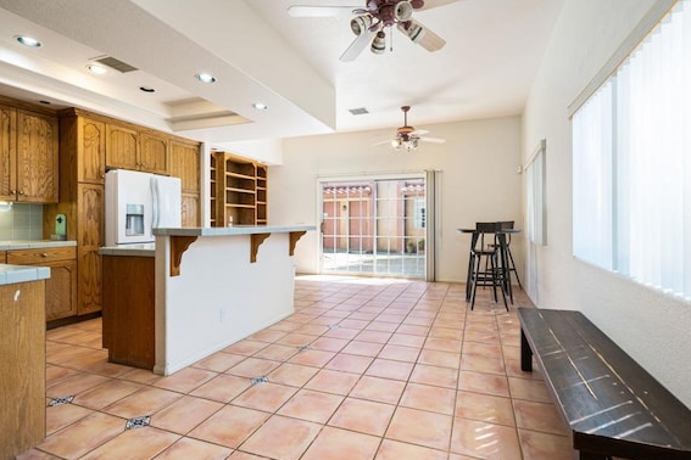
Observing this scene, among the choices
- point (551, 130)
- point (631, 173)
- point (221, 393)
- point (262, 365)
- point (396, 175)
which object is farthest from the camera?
point (396, 175)

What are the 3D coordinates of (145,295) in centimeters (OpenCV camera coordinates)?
(-153, 50, 268)

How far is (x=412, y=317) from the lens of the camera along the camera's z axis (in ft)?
13.2

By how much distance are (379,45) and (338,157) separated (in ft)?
15.3

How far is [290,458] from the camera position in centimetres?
163

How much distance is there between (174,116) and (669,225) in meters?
5.36

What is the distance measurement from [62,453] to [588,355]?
8.55 ft

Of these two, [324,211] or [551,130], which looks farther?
[324,211]

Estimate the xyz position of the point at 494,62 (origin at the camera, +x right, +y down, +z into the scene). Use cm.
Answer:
(171, -192, 383)

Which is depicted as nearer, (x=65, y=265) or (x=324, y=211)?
(x=65, y=265)

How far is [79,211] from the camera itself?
3973 millimetres

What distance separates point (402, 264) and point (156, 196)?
453 cm

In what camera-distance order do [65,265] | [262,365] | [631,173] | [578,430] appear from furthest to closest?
[65,265] > [262,365] > [631,173] > [578,430]

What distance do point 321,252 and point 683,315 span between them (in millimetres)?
6588

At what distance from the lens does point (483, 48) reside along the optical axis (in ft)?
11.5

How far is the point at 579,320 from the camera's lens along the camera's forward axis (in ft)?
7.06

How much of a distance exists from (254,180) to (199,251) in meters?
4.81

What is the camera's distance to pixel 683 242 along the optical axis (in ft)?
3.95

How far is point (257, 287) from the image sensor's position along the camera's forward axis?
3.60 meters

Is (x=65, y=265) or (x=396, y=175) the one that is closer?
(x=65, y=265)

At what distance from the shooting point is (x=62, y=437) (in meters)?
1.84

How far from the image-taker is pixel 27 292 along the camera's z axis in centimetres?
161

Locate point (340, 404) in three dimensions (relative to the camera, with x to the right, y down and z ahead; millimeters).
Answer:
(-27, 1076, 2102)
